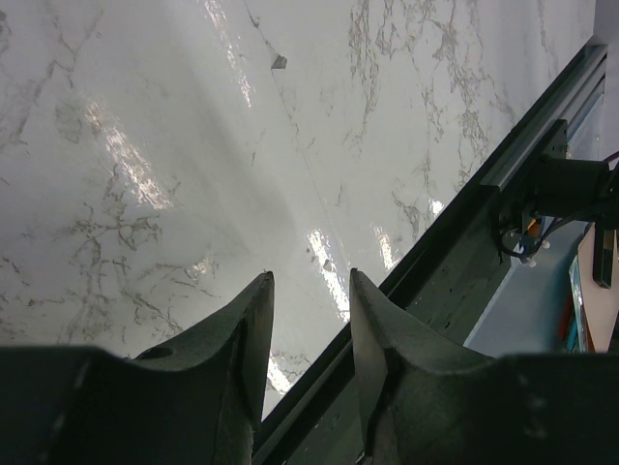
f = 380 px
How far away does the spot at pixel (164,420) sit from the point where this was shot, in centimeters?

4.9cm from the camera.

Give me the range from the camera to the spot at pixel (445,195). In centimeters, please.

About 29.6cm from the camera.

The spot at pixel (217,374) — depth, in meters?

I'd estimate 0.064m.

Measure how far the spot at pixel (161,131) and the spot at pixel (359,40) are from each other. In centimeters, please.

approx 11.8cm

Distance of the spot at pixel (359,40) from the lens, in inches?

7.8in from the camera.

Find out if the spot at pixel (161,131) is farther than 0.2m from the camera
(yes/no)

no

